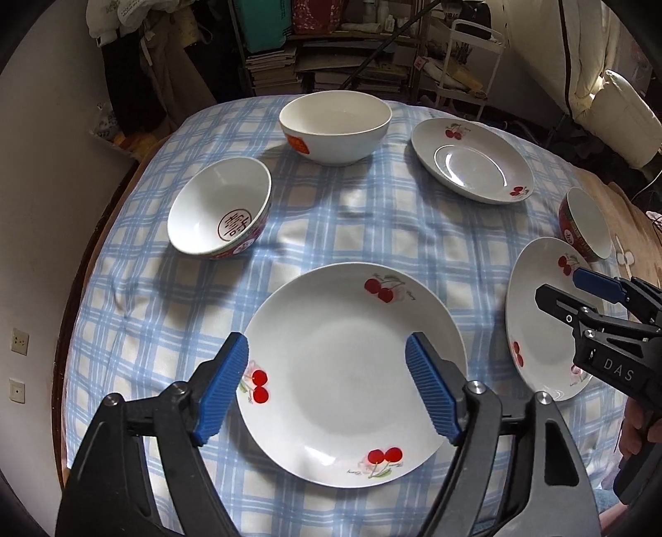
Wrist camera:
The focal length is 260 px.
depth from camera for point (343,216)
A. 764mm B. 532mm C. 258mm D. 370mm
C. 258mm
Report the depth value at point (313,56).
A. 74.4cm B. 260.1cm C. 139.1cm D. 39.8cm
A. 74.4cm
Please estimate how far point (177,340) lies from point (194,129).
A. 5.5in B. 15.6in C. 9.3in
B. 15.6in
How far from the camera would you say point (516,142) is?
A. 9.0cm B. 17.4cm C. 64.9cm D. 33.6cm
D. 33.6cm
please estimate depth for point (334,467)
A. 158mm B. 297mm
A. 158mm
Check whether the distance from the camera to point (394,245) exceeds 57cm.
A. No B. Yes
A. No
